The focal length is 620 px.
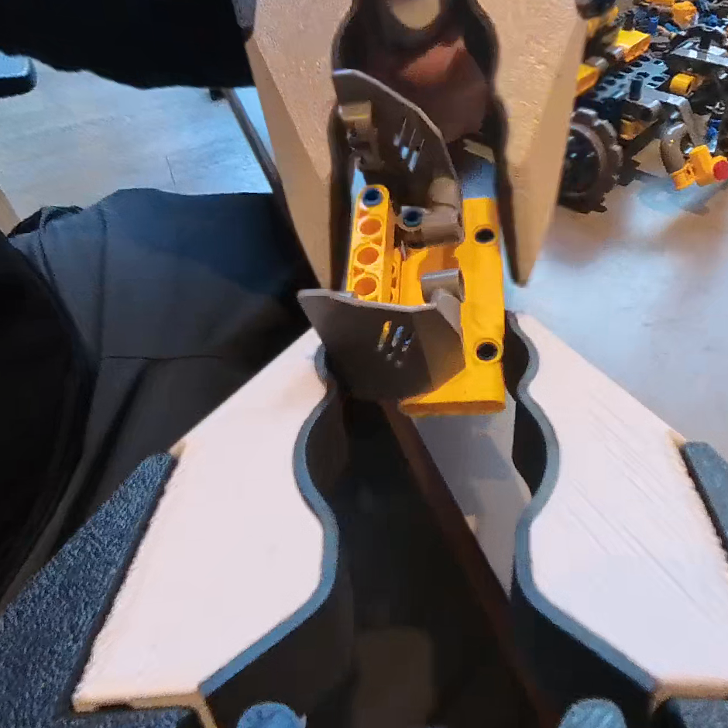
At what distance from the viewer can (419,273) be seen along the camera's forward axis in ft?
0.476

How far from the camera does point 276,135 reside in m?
0.152

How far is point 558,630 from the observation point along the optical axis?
6.6cm

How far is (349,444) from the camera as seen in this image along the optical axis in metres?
0.233

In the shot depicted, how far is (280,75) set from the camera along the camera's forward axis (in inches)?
5.92

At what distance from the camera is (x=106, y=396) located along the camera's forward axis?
1.172ft

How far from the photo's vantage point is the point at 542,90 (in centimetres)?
14.0

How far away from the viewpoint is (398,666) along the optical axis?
0.174 m
